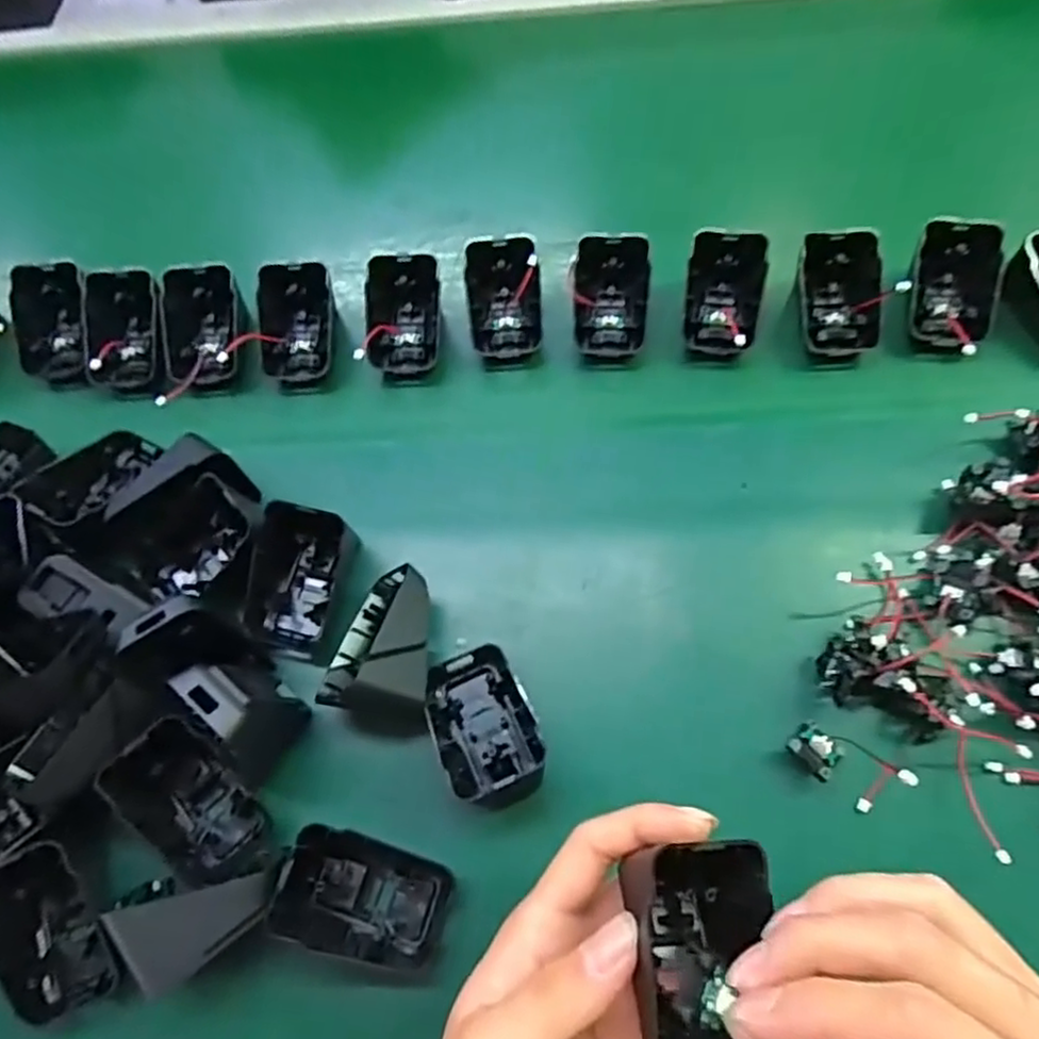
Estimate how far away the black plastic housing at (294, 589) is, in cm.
34.8
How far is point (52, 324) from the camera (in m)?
0.417
